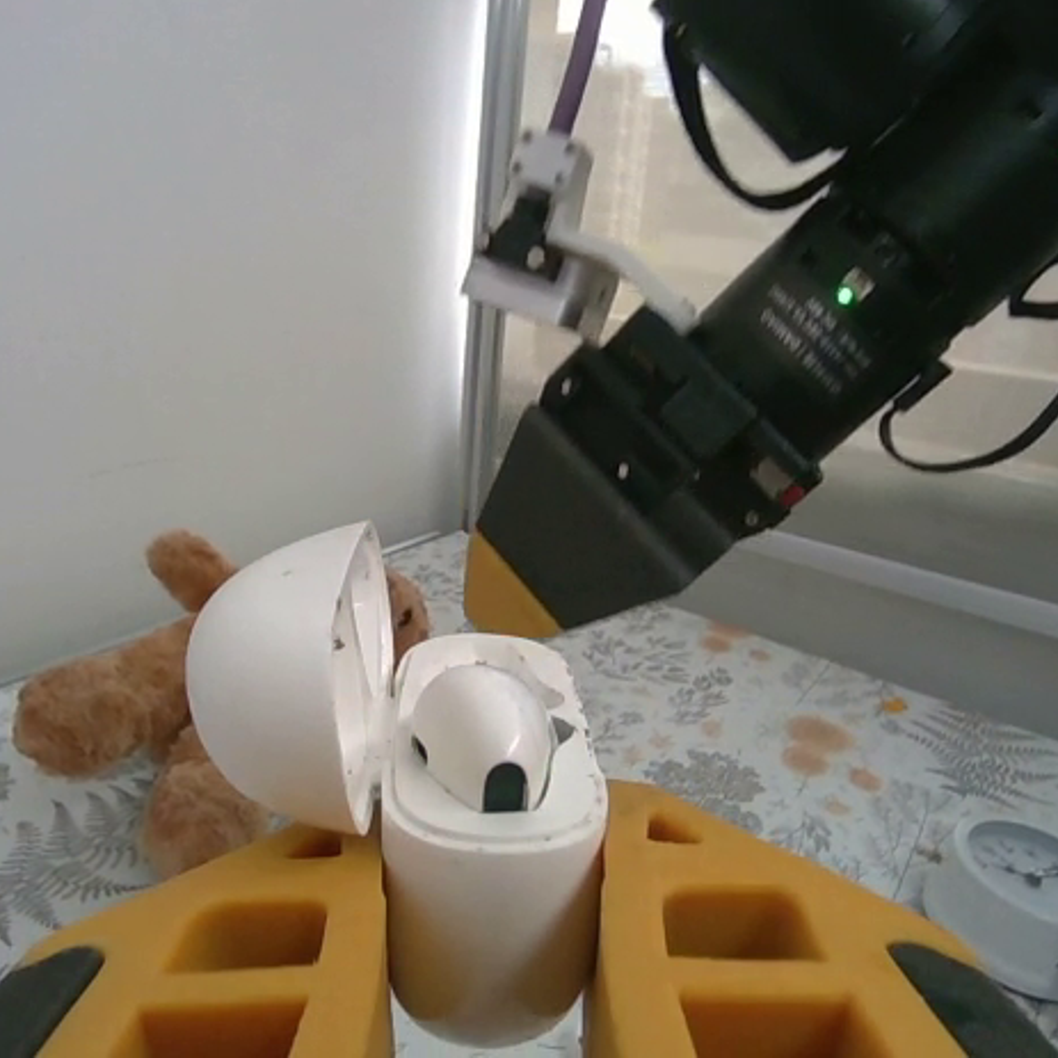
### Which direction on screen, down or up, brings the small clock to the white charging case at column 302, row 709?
up

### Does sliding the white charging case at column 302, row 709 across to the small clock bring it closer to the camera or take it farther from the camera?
farther

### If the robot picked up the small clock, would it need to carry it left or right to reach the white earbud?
left

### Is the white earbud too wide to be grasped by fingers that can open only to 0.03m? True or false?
false

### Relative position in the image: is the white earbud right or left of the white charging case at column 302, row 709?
right

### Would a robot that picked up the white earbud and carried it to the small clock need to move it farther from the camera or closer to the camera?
farther

